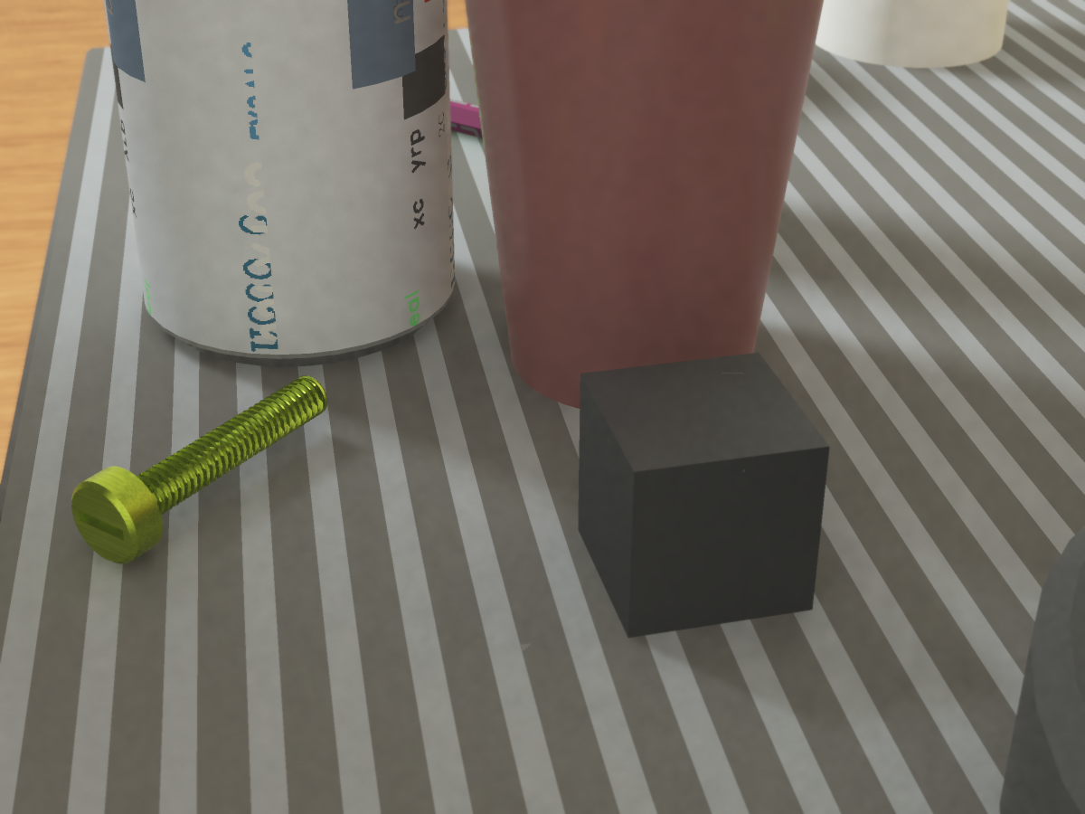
So which is further, the spot at (1046, 626) or the spot at (582, 245)? Answer in a sentence. Answer: The farther one is the spot at (582, 245).
What's the z-distance of the cube at (699, 493) from the camera? Measure in cm. Answer in a sentence. Answer: That's 24.2 cm.
Depth to the spot at (165, 796), please. Measure in cm. Answer in a sentence. Answer: The depth is 22.2 cm.
How far does the camera sit from the bolt at (139, 502)? Measure in cm. Answer in a sentence. Answer: The bolt at (139, 502) sits about 26.3 cm away.
Compute the depth of the spot at (639, 193) in camera coordinates. Measure in cm. Tell me briefly. Answer: Around 28.3 cm.
